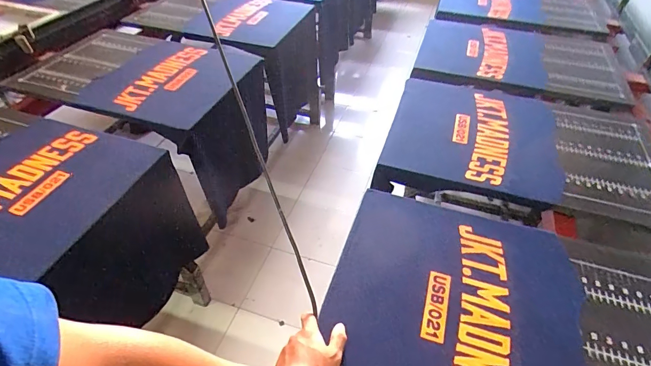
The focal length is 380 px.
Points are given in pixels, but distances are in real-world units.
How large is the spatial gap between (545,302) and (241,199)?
5.408 feet

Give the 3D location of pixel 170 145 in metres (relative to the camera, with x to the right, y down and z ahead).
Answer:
(-0.418, -0.101, 1.030)

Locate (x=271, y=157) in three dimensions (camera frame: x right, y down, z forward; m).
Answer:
(-0.354, -0.167, 2.524)

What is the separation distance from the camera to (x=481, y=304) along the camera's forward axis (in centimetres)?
59.9

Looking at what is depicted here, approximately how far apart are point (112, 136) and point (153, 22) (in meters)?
0.849

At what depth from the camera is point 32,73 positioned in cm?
114.9

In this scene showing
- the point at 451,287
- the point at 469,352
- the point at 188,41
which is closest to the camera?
the point at 469,352

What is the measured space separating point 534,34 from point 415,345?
3.850 feet

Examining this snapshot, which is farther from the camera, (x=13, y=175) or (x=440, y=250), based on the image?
(x=13, y=175)

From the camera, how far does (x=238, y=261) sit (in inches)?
71.73

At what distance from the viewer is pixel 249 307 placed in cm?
155.4

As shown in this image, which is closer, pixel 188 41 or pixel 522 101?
pixel 522 101

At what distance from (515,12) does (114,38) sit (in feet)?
6.254

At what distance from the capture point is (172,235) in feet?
3.619

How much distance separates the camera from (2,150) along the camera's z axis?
92.0cm

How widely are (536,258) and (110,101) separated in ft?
3.644

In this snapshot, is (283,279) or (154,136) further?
(283,279)

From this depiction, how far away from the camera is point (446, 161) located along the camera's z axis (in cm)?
85.9

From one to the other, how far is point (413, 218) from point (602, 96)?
2.620ft

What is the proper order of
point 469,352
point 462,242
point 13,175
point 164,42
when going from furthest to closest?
point 164,42 > point 13,175 > point 462,242 > point 469,352

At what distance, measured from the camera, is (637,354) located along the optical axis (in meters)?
0.546

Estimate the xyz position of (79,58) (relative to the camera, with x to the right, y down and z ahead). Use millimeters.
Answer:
(-781, -394, 1215)

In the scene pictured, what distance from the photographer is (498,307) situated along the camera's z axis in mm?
596
